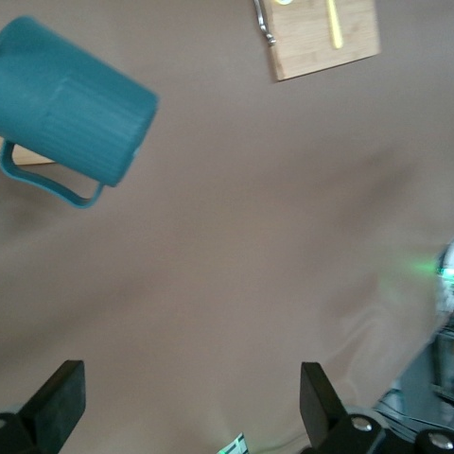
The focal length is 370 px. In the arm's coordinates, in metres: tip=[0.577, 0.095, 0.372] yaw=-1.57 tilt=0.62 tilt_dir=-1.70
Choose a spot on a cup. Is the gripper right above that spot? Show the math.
Cup: at (63, 109)
Where the gripper would land: (40, 244)
Offset right in the picture ≈ -0.019 m, ignoring height (the point only appears right of the landing spot because of the viewpoint)
Offset up in the picture ≈ 0.128 m
Picture right, in the arm's axes = (cos(yaw), sin(yaw)) = (cos(-1.57), sin(-1.57)) = (0.001, -1.000)
Picture up, in the arm's axes = (-sin(yaw), cos(yaw)) = (1.000, 0.001)
Move = offset right × picture right + offset up × picture up = -0.019 × (0.001, -1.000) + 0.128 × (1.000, 0.001) = (0.128, 0.019) m
Goal = tip + move = (0.577, 0.095) + (0.128, 0.019) = (0.705, 0.114) m
Length of the move = √(0.128² + 0.019²) = 0.129 m
Lined up (within 0.02 m)? 0.129 ≥ 0.02, so no
